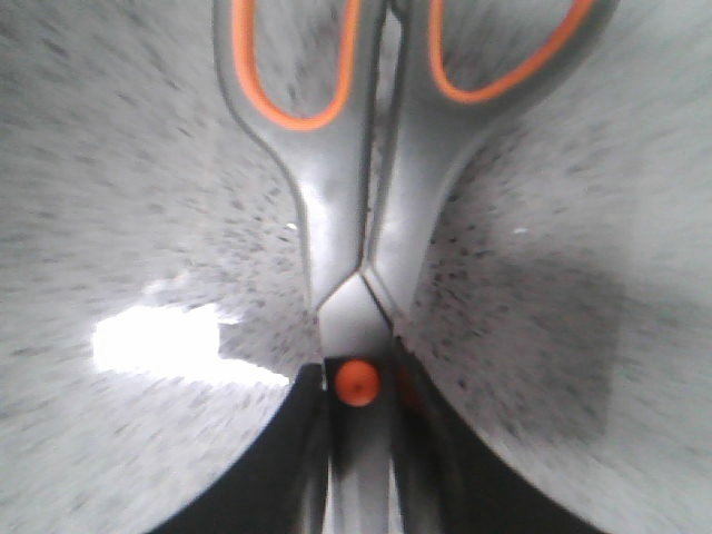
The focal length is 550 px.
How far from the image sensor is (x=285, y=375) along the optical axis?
17.9 centimetres

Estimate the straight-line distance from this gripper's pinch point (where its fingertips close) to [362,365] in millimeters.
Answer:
18

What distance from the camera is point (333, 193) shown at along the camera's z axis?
9.5 cm

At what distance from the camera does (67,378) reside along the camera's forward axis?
17.9 cm

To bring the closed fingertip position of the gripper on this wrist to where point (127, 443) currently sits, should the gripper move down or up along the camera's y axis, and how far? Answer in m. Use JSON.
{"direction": "down", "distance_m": 0.030}

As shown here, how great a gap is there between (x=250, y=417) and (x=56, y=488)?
0.224 ft

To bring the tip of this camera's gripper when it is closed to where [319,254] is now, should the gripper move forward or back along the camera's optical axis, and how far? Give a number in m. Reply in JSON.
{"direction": "back", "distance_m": 0.018}

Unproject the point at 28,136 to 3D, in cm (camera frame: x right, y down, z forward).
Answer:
(-10.1, -3.7, 17.2)

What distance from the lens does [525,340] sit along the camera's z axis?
0.583ft

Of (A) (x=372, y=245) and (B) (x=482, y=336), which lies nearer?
(A) (x=372, y=245)

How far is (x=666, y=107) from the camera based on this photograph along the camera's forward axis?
17.1 cm

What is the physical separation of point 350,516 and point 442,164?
7.2cm

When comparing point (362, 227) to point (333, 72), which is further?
point (333, 72)

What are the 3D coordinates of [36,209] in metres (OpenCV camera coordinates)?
(-0.100, -0.014, 0.174)

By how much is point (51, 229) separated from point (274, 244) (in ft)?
0.230

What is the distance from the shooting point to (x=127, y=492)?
18.2cm

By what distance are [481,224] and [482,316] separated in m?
0.030

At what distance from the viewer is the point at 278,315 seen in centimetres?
17.7

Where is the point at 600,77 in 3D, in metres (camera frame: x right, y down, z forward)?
(0.076, -0.054, 0.170)

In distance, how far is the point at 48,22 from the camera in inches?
6.64

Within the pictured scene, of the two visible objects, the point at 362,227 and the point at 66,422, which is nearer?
the point at 362,227

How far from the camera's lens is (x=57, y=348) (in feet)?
0.583

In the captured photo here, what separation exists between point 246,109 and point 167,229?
9.2 cm

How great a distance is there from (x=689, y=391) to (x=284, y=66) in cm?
16.6

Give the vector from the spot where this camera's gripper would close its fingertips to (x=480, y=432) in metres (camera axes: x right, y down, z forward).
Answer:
(0.039, 0.026, 0.063)
